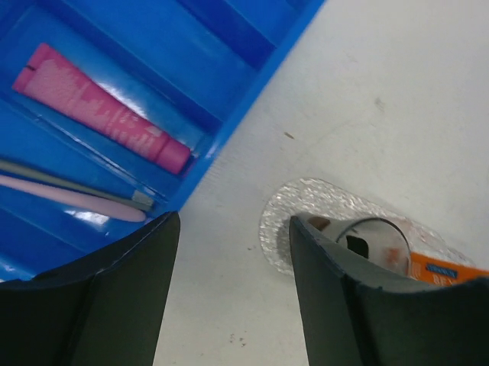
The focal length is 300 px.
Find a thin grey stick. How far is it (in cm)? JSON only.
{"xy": [86, 189], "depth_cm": 26.4}
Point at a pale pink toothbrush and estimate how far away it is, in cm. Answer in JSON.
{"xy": [69, 197], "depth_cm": 25.6}
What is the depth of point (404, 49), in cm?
37.3
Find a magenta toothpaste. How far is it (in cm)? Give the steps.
Location: (100, 110)
Edge pixels: (27, 65), (181, 167)
Size in pixels = sqrt((181 - 27)^2 + (167 - 65)^2) = 185 px
True size: about 15.0 cm
Depth = focal length * true size / size in pixels = 300 * 15.0 / 185 = 24.3 cm
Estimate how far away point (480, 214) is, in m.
0.43
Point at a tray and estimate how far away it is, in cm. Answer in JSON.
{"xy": [307, 197], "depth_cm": 34.2}
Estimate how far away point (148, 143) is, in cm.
25.7
